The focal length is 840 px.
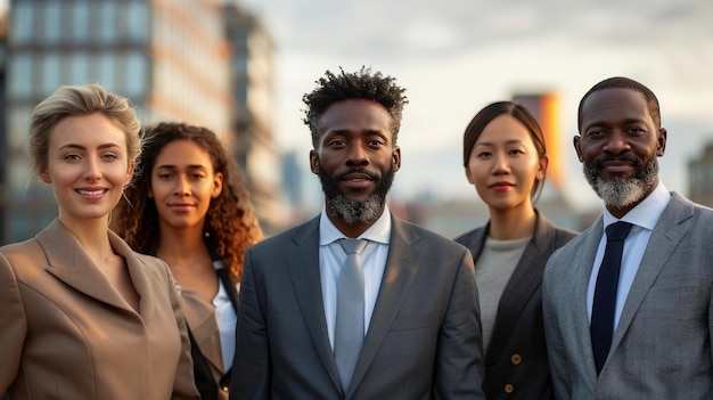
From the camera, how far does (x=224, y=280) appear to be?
5199 millimetres

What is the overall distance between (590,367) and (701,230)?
0.77 meters

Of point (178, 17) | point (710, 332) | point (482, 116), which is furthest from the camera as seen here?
point (178, 17)

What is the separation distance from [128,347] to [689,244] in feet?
8.07

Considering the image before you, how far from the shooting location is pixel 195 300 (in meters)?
4.89

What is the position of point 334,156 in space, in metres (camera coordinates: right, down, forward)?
(-0.10, -0.20, 3.86)

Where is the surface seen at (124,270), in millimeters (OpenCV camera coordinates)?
(-1081, 329, 3895)

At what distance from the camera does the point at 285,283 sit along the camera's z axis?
3.86 meters

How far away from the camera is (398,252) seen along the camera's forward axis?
389 cm

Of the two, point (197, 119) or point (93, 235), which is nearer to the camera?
point (93, 235)

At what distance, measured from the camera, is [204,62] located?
189ft

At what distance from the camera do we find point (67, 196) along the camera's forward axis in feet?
12.0

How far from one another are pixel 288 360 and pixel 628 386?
1.47 m

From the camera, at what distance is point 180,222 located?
513cm

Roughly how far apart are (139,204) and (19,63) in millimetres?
47970

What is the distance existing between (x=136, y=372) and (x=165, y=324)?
0.33 m

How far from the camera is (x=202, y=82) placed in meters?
57.0

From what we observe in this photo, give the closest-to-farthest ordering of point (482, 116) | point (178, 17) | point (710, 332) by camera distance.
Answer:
1. point (710, 332)
2. point (482, 116)
3. point (178, 17)

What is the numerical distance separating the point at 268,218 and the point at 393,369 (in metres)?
67.2

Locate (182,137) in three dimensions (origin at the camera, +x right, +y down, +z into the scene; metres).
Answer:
(-1.11, -0.40, 5.32)

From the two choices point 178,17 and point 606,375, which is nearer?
point 606,375

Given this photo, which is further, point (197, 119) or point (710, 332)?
point (197, 119)

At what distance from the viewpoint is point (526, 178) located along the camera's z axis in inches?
199
